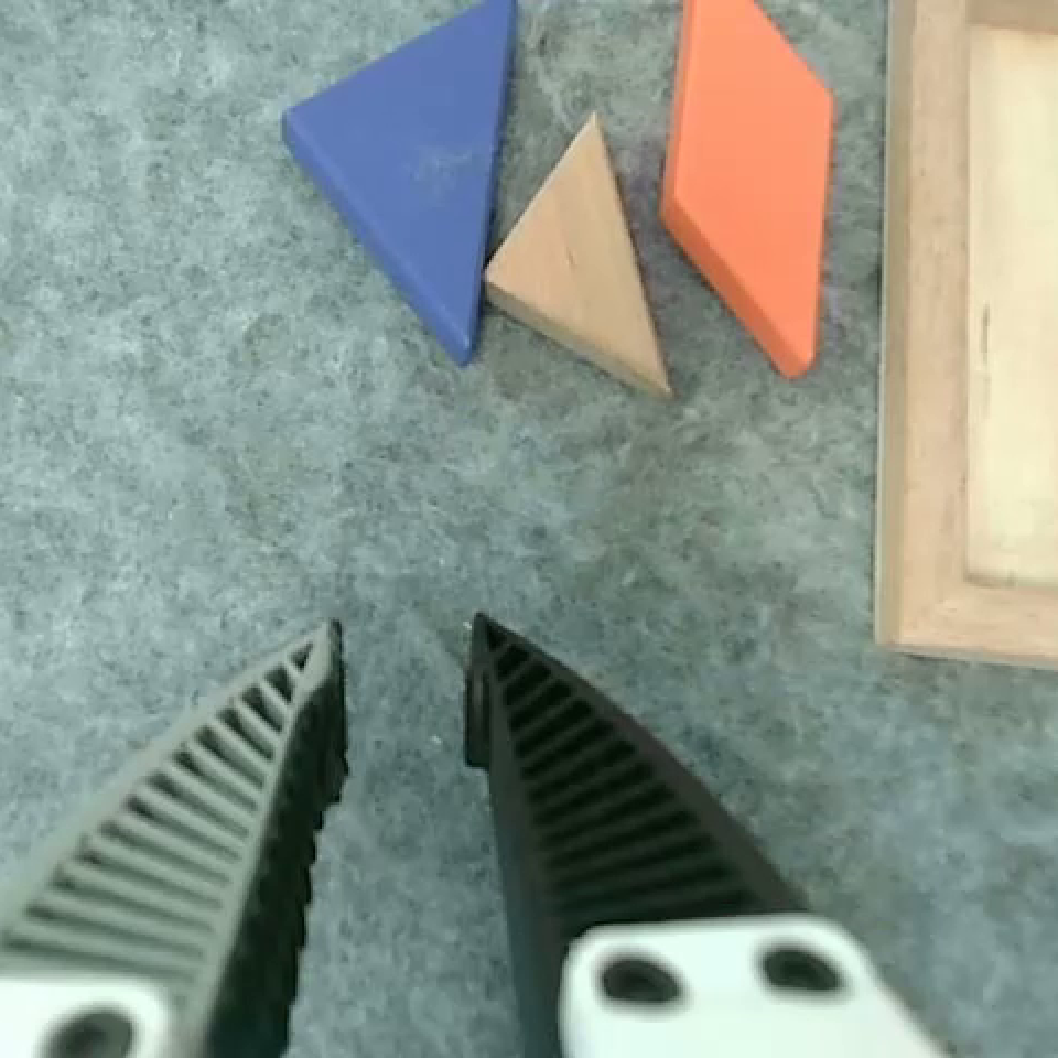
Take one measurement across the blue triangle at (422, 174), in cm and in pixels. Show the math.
True size ≈ 3.2 cm
Edge pixels: (293, 158), (494, 183)
Size in the image = sqrt((494 - 293)^2 + (183 - 158)^2) = 203 px
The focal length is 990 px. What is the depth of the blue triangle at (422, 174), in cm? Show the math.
Depth = focal length * true size / size in the image = 990 * 3.2 / 203 = 15.6 cm
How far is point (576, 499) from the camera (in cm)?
15.6
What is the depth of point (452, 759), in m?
0.147
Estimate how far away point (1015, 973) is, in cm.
14.3
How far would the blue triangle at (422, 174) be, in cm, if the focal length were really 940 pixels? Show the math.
Depth = focal length * true size / size in the image = 940 * 3.2 / 203 = 14.8 cm
